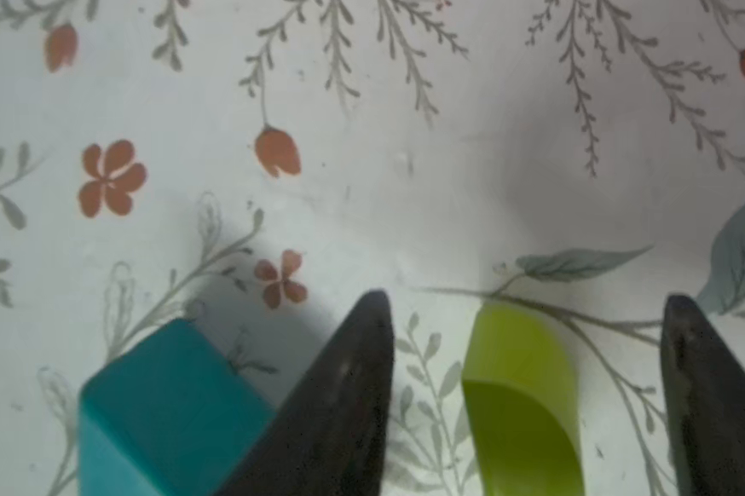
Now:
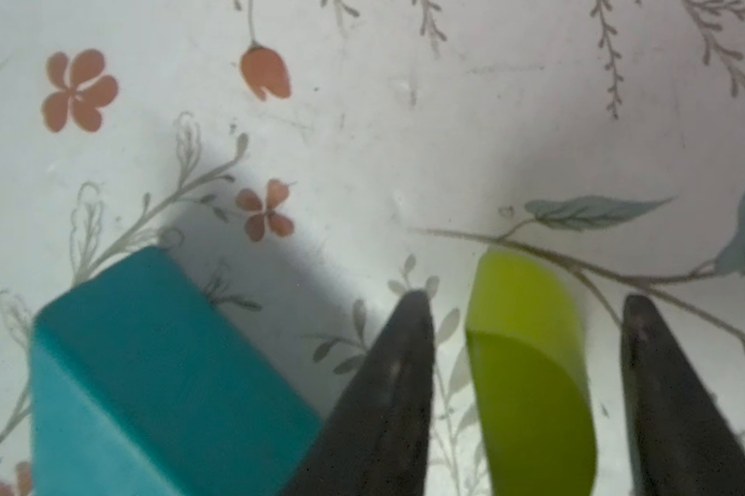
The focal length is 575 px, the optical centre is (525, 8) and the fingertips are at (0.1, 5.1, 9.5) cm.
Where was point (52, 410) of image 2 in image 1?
[96, 475]
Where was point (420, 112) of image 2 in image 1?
[418, 181]
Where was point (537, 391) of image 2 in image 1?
[532, 438]
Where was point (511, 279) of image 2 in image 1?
[505, 330]
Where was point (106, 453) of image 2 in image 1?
out of view
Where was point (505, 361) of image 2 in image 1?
[501, 409]
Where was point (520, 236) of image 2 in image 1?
[512, 290]
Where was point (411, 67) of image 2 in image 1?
[408, 140]
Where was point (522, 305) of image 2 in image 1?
[517, 355]
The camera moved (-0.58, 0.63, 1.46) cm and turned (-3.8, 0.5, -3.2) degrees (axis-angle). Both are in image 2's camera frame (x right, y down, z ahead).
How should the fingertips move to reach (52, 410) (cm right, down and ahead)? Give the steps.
Match in image 1: (96, 475)
Lens distortion: small
Corrected for the turn = (96, 475) rotated by (3.8, -0.5, 3.2) degrees = (86, 394)
Parallax in x = 86 - 52 = 34 px
Pixels from centre = 86 - 525 = -439 px
Depth = (focal length * move right - pixels from centre * move ahead) / parallax = (575 * (-0.58) - (-439) * 1.46) / 34 = (-333.5 - (-640.94)) / 34 = 307.44 / 34 = 9.0 cm
Right of the camera ~ -7.5 cm
Down from the camera ~ 5.9 cm
Offset = (right, down, depth) - fingertips = (-7.5, 5.9, 9.0) - (0.1, 5.1, 9.5) = (-7.6, 0.8, -0.5) cm
Would closing now pinch that exact spot? no
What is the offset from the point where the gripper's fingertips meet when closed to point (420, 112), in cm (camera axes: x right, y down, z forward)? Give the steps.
Match in image 1: (418, 181)
Lens distortion: small, but non-square pixels can throw off triangulation
Estimated depth ~ 11.8 cm
Right of the camera = (x - centre x) * depth / focal length = (420 - 525) * 11.8 / 575 = -2.2 cm
Down from the camera = (y - centre y) * depth / focal length = (112 - 8) * 11.8 / 575 = 2.1 cm
Offset = (right, down, depth) - fingertips = (-2.2, 2.1, 11.8) - (0.1, 5.1, 9.5) = (-2.3, -3.0, 2.3) cm
Would closing now pinch that exact spot? no
